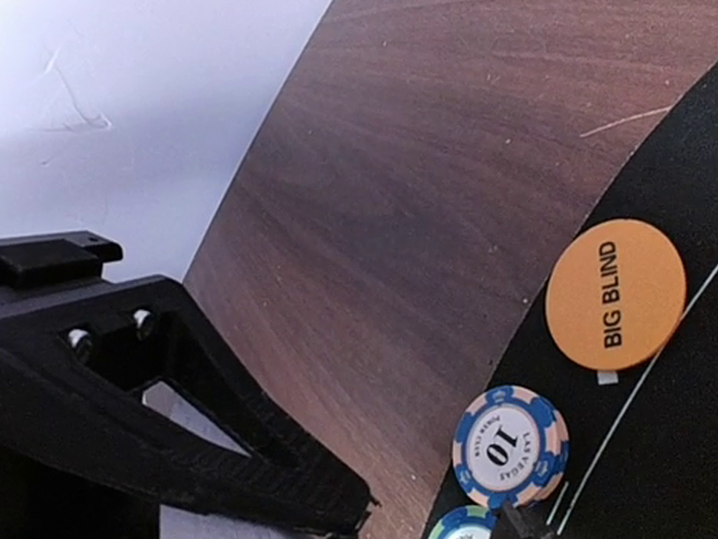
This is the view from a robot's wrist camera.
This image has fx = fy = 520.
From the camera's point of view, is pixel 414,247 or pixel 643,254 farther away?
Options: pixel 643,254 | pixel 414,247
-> pixel 414,247
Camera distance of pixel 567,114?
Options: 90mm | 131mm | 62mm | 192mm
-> 192mm
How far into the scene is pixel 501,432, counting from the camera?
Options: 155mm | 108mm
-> 155mm
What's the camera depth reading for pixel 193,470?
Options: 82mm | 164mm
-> 82mm
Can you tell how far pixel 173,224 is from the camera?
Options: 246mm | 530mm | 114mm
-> 530mm
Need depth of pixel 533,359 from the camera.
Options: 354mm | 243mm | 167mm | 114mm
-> 167mm
